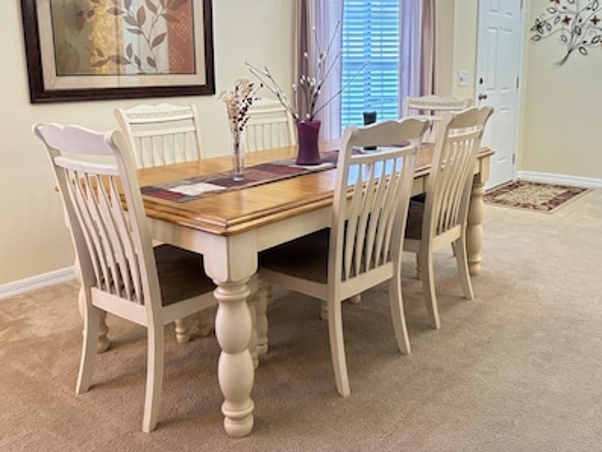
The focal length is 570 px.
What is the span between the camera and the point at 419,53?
4251 mm

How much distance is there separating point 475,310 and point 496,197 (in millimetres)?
2451

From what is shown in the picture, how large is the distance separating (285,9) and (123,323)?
265 centimetres

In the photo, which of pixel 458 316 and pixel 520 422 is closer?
pixel 520 422

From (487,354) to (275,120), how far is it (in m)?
1.76

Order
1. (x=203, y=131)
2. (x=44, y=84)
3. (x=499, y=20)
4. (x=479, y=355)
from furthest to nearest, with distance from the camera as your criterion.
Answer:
(x=499, y=20), (x=203, y=131), (x=44, y=84), (x=479, y=355)

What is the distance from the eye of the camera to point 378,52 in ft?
14.7

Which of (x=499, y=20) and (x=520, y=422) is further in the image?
(x=499, y=20)

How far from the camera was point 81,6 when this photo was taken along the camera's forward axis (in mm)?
3093

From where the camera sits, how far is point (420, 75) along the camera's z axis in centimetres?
428

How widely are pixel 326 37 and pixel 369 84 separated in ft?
1.71

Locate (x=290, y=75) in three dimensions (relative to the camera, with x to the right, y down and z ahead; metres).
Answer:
(-0.08, -1.18, 4.41)

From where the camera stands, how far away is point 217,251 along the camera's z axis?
1.74m

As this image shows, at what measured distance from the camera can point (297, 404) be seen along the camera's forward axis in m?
2.08

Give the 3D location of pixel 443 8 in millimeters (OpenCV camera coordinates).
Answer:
(1096, -1675, 4186)

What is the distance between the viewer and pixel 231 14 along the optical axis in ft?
12.8

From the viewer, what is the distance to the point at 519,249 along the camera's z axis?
359 cm

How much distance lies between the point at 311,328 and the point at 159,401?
852 millimetres

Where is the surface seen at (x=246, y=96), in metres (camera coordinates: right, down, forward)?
(-0.21, -0.51, 2.24)

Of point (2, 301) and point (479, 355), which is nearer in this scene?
point (479, 355)

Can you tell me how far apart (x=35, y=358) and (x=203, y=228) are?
3.91 ft

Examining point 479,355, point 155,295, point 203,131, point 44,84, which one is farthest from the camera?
point 203,131

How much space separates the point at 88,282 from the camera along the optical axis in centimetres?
211
